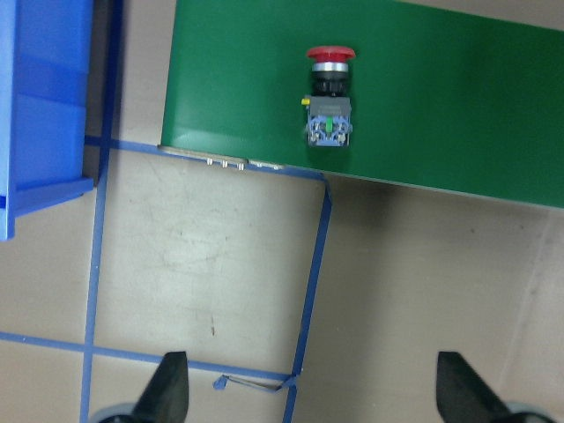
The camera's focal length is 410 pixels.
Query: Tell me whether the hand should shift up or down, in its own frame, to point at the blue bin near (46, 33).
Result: Move the gripper up.
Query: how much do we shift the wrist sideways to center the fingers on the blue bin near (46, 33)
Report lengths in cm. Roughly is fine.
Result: 21 cm to the left, approximately.
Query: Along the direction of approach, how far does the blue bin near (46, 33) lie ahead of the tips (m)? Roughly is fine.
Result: Estimated 0.19 m.
